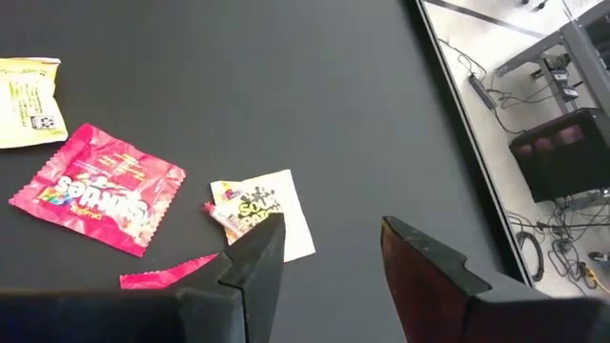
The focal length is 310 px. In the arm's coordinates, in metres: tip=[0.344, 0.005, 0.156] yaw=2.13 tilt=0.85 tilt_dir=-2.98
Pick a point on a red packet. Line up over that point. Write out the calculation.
Red packet: at (102, 190)
Going straight down, the gripper lands at: (238, 269)
Error right in the image ≈ -0.105 m
Error up in the image ≈ 0.048 m
Image right, in the arm's axes = (cos(yaw), sin(yaw)) = (cos(2.13), sin(2.13)) = (-0.531, 0.848)
Image up, in the arm's axes = (-sin(yaw), cos(yaw)) = (-0.848, -0.531)
Move = error right · image right + error up · image up = -0.105 · (-0.531, 0.848) + 0.048 · (-0.848, -0.531) = (0.015, -0.115) m
Goal = tip + move = (0.344, 0.005) + (0.015, -0.115) = (0.359, -0.110) m
Length of the move = √(0.015² + (-0.115)²) = 0.116 m
Lined up already (within 0.02 m)? 0.116 ≥ 0.02, so no
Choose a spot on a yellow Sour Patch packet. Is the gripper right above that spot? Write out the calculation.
Yellow Sour Patch packet: at (32, 125)
Going straight down, the gripper lands at: (238, 269)
Error right in the image ≈ -0.153 m
Error up in the image ≈ 0.085 m
Image right, in the arm's axes = (cos(yaw), sin(yaw)) = (cos(2.13), sin(2.13)) = (-0.531, 0.848)
Image up, in the arm's axes = (-sin(yaw), cos(yaw)) = (-0.848, -0.531)
Move = error right · image right + error up · image up = -0.153 · (-0.531, 0.848) + 0.085 · (-0.848, -0.531) = (0.009, -0.175) m
Goal = tip + move = (0.344, 0.005) + (0.009, -0.175) = (0.353, -0.170) m
Length of the move = √(0.009² + (-0.175)²) = 0.175 m
Lined up (within 0.02 m)? 0.175 ≥ 0.02, so no
